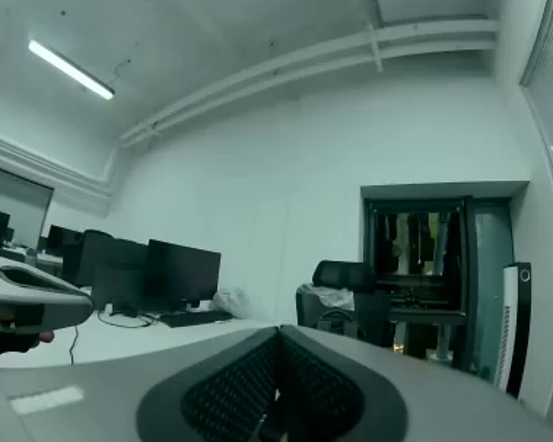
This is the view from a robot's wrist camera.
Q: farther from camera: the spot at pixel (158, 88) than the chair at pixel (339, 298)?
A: Yep.
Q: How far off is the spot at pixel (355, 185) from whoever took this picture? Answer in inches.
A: Approx. 58.1 in.
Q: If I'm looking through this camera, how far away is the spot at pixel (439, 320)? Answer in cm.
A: Approx. 118.0 cm.
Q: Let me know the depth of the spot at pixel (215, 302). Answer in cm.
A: Approx. 150.3 cm.
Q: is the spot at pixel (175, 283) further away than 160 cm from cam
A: Nope.
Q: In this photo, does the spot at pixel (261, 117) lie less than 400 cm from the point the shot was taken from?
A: Yep.
